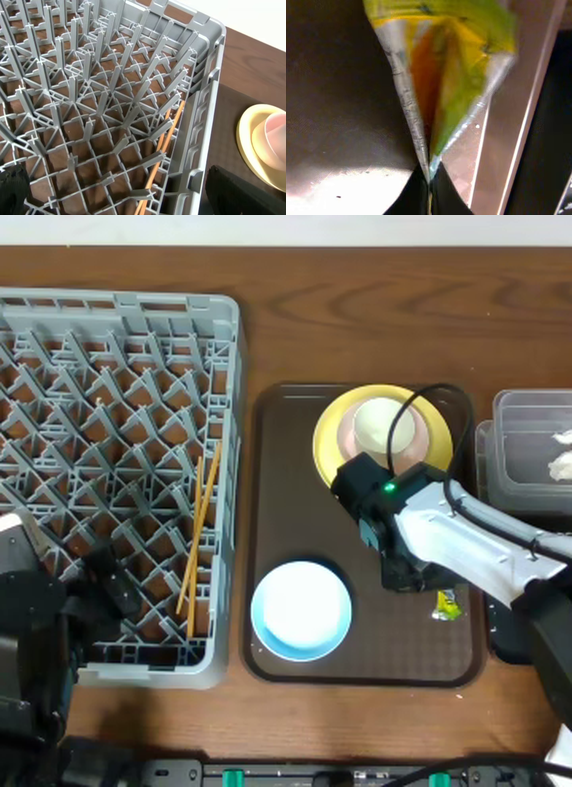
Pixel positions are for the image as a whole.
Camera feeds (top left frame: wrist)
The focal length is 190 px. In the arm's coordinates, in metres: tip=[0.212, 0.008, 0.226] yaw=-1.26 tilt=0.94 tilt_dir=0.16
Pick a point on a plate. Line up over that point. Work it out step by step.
Plate: at (254, 149)
Going straight down, the gripper lands at: (83, 195)
Gap right in the image: about 0.327 m
Gap up in the image: about 0.088 m
Image right, in the arm's axes = (cos(yaw), sin(yaw)) = (cos(-1.26), sin(-1.26)) = (0.306, -0.952)
Image up, in the arm's axes = (-sin(yaw), cos(yaw)) = (0.952, 0.306)
Move = gap right * image right + gap up * image up = 0.327 * (0.306, -0.952) + 0.088 * (0.952, 0.306) = (0.184, -0.284) m
Target = tip + move = (0.212, 0.008) + (0.184, -0.284) = (0.396, -0.276) m
Length of the move = sqrt(0.184^2 + (-0.284)^2) = 0.338 m
Already lined up (within 0.02 m)? 0.338 >= 0.02, so no
